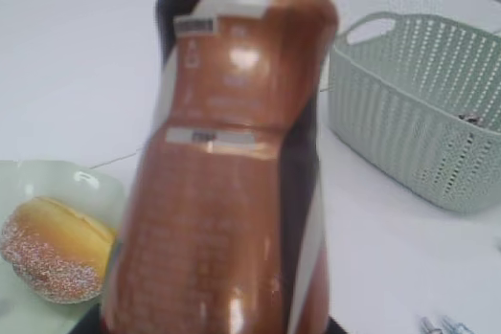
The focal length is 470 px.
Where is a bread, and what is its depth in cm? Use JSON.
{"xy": [57, 248], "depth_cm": 30.4}
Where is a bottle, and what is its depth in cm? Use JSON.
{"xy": [215, 313], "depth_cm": 8.6}
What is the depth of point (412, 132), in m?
0.394
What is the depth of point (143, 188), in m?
0.096
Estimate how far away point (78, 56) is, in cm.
64.2
